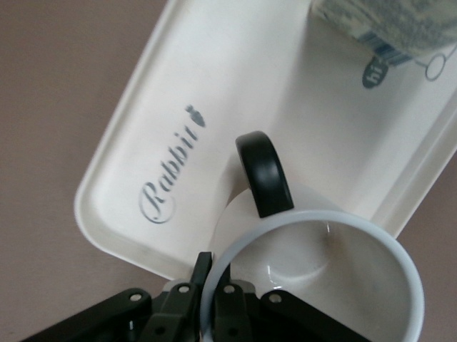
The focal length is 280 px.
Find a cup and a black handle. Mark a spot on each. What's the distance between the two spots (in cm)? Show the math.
Cup: pixel (300, 246), depth ≈ 20.1 cm
Black handle: pixel (258, 153), depth ≈ 12.3 cm
Offset in the image plane ≈ 7.3 cm
Depth offset = 20.1 − 12.3 = 7.8 cm
Total distance = √(offset in the image plane² + depth offset²) = √(7.3² + 7.8²) = 10.7 cm
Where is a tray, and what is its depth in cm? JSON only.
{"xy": [227, 69], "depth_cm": 18.4}
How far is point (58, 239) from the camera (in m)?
0.199
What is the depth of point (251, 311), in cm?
10.9
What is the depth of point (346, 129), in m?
0.201
